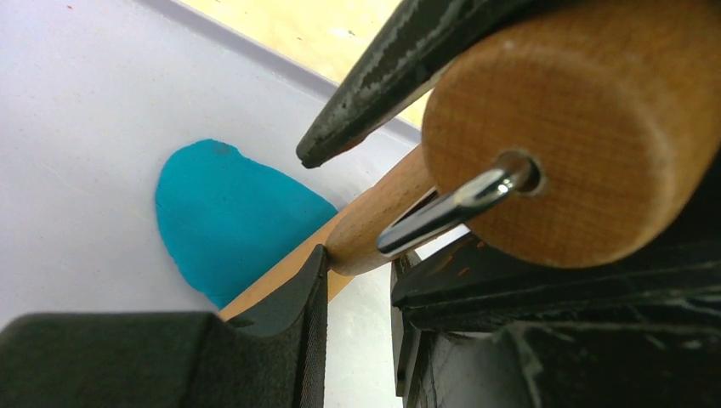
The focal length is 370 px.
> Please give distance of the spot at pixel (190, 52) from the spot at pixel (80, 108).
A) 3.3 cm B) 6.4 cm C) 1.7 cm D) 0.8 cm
B) 6.4 cm
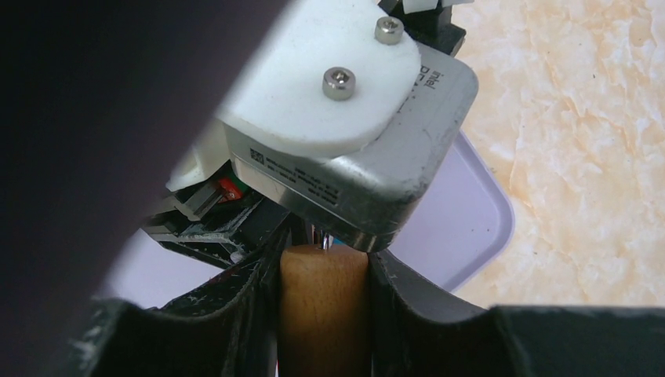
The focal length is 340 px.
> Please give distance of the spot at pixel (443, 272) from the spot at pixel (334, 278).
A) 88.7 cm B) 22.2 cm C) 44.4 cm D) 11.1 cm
B) 22.2 cm
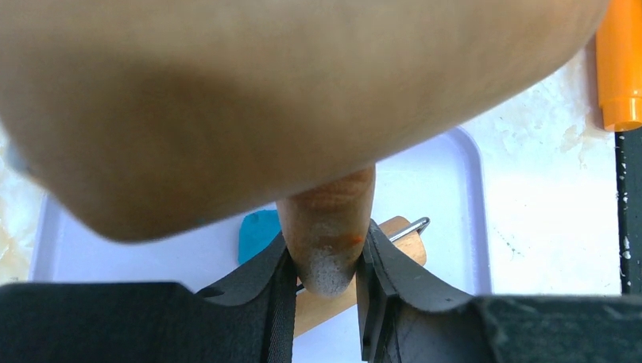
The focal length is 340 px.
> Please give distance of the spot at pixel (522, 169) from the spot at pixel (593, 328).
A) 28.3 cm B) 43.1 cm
A) 28.3 cm
